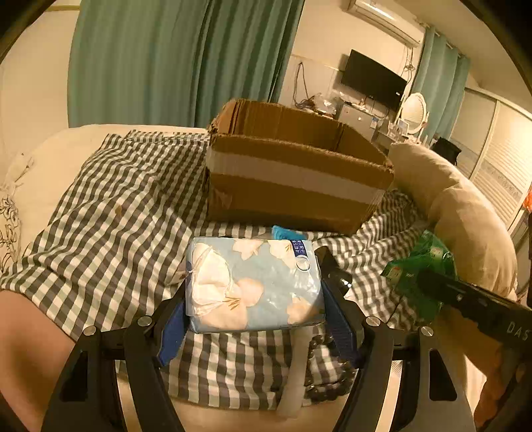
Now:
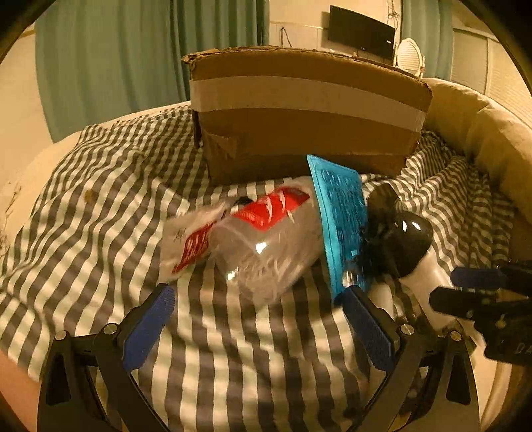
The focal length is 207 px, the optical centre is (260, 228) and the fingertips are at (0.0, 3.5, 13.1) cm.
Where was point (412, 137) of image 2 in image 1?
[368, 208]
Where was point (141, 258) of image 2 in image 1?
[155, 263]
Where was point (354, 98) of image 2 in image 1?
[324, 180]
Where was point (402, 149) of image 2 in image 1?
[358, 217]
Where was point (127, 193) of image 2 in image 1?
[148, 215]
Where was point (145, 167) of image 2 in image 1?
[162, 196]
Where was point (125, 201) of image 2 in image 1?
[146, 220]
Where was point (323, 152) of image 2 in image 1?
[292, 214]
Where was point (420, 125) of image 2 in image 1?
[377, 200]
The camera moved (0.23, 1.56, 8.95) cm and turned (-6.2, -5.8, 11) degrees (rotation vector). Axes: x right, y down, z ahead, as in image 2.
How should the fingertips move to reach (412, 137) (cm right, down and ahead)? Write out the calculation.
Match in image 1: (368, 208)
Lens distortion: too large to triangulate
Depth by eye ≈ 18.9 cm
Right of the camera ≈ 19.1 cm
Down from the camera ≈ -11.5 cm
From the fingertips = (right, down, depth) − fingertips = (19.1, -11.5, 18.9) − (0.0, 3.5, 13.1) = (19.1, -15.0, 5.8) cm
Between the fingers? no
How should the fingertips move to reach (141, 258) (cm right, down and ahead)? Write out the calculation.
Match in image 1: (155, 263)
Lens distortion: significant, but it mostly cancels in the depth
Corrected for the turn = (155, 263) rotated by (6.2, 5.8, -11) degrees = (187, 256)
Disparity in x = 187 − 141 = 46 px
Pixels from centre = 187 − 260 = -73 px
Depth = (focal length × move right − pixels from centre × move ahead) ÷ disparity = (207 × 0.23 − (-73) × 8.95) ÷ 46 = (47.61 − (-653.35)) ÷ 46 = 700.96 ÷ 46 = 15.2 cm
Right of the camera ≈ -10.1 cm
Down from the camera ≈ 2.5 cm
From the fingertips = (right, down, depth) − fingertips = (-10.1, 2.5, 15.2) − (0.0, 3.5, 13.1) = (-10.1, -1.0, 2.1) cm
Between the fingers? no
